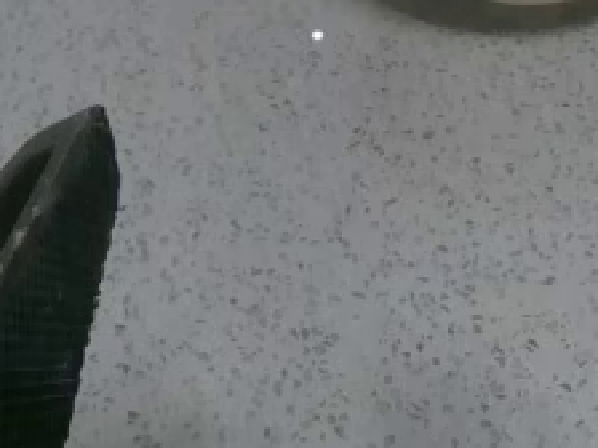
Q: How much larger is the depth of the spot at pixel (401, 116) than that of the spot at pixel (153, 369)? In inches, please. No need to be exact. Return JSON.
A: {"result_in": 3}
Q: Now determine: the spot at pixel (511, 12) or the spot at pixel (567, 260), which is farther from the camera? Return JSON.
A: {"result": "spot at pixel (511, 12)"}
Q: how far between the spot at pixel (511, 12) and the spot at pixel (153, 369)
In inches, please. No need to be exact. Return JSON.
A: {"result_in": 9}
Q: please estimate depth for the spot at pixel (575, 297)
In inches, please. No need to be exact. Return JSON.
A: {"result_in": 12}
Q: depth of the spot at pixel (214, 36)
In inches, please. No need to be exact. Return JSON.
A: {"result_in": 16}
Q: Camera-to-spot at pixel (508, 118) range? In inches, please. No need to be exact. Return JSON.
A: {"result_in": 14}
Q: Could you work out the distance between the spot at pixel (567, 260) and the spot at pixel (401, 116)? In inches, please. No need to be exact. Return JSON.
A: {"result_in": 4}
